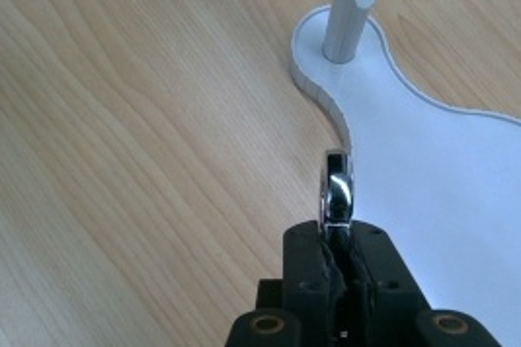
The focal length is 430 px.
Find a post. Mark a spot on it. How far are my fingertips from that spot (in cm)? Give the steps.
Where the fingertips would meet: pixel (329, 256), depth ≈ 11.2 cm
Post: pixel (346, 22), depth ≈ 22.4 cm
Forward = object depth − fingertip depth = 22.4 − 11.2 = 11.2 cm
Right of the fingertips ≈ 1.8 cm
Down from the fingertips ≈ -11.7 cm
Total distance = √(forward² + right² + down²) = √(11.2² + 1.8² + (-11.7)²) = 16.3 cm
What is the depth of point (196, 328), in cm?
23.0
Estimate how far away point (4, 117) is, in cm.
24.8
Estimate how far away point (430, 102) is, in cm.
25.2
